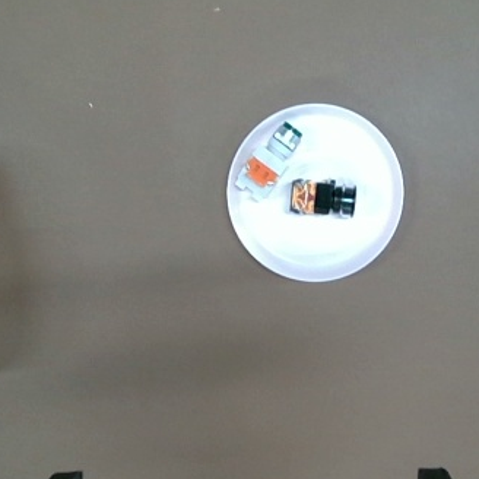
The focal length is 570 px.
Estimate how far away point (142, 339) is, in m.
0.641
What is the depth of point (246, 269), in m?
0.624
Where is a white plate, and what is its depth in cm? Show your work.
Position in the image: (305, 247)
Edges: (315, 104), (315, 281)
Size in the image = 281 - 104 = 177 px
Physical size: about 18.5 cm
Depth = focal length * physical size / size in the image = 570 * 18.5 / 177 = 59.6 cm
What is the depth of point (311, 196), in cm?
58.0
